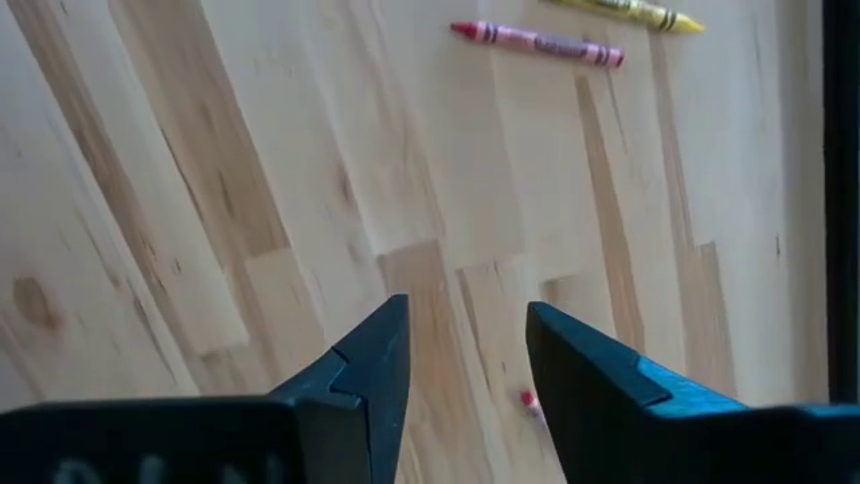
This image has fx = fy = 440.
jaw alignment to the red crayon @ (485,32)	Right by 1.4 cm and up by 7.9 cm.
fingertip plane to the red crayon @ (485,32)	15.8 cm.
